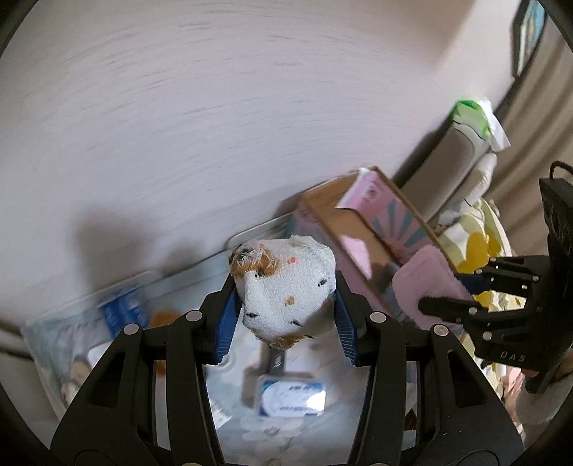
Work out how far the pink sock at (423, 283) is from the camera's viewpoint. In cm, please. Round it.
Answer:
17 centimetres.
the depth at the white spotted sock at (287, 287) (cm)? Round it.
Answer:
10 centimetres.
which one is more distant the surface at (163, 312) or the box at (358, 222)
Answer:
The box at (358, 222).
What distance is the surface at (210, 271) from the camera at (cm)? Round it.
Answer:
31 centimetres.
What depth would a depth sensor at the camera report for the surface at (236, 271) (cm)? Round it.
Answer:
10 centimetres.
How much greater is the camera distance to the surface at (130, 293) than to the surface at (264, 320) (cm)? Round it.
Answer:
15 centimetres.
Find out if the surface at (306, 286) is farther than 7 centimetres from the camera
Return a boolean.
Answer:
True
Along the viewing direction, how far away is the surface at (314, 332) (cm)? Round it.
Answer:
10 centimetres.
